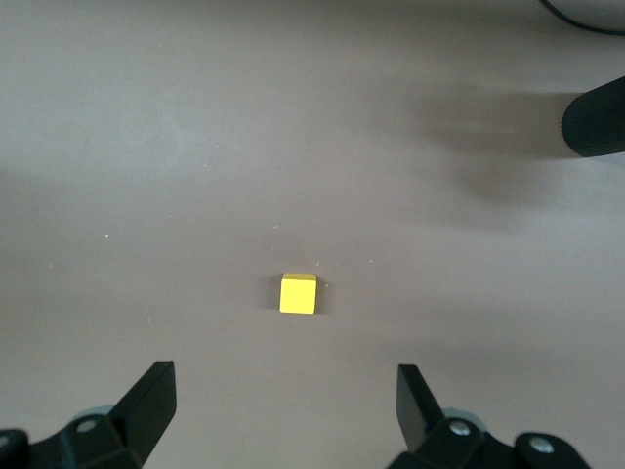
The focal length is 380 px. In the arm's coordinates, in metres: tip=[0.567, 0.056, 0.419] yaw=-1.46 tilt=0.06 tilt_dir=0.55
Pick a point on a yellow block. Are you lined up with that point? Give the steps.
Yellow block: pixel (298, 290)
Going straight down, the gripper lands at: (312, 257)
Offset right in the image ≈ -0.020 m
Offset up in the image ≈ -0.041 m
Image right, in the arm's axes = (cos(yaw), sin(yaw)) = (cos(-1.46), sin(-1.46)) = (0.111, -0.994)
Image up, in the arm's axes = (-sin(yaw), cos(yaw)) = (0.994, 0.111)
Move = offset right · image right + offset up · image up = -0.020 · (0.111, -0.994) + (-0.041) · (0.994, 0.111) = (-0.043, 0.015) m
New position = tip + move = (0.567, 0.056) + (-0.043, 0.015) = (0.524, 0.071) m
Length of the move = √((-0.043)² + 0.015²) = 0.046 m
Lined up (within 0.02 m)? 0.046 ≥ 0.02, so no
